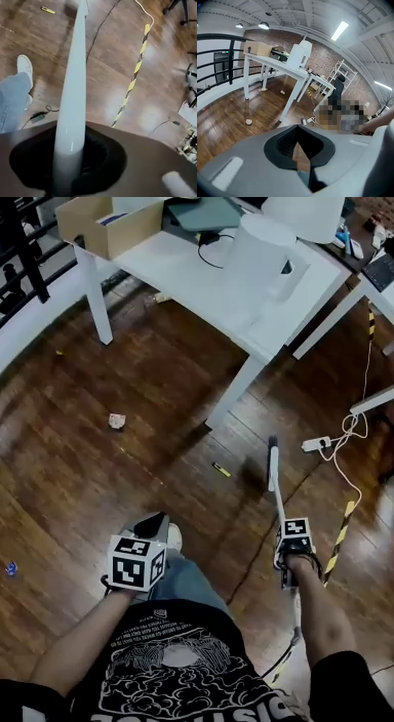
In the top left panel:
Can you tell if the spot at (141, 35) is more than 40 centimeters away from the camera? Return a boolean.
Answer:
true
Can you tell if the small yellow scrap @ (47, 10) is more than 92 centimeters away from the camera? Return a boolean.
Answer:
false
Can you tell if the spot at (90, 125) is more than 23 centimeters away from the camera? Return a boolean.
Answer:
false
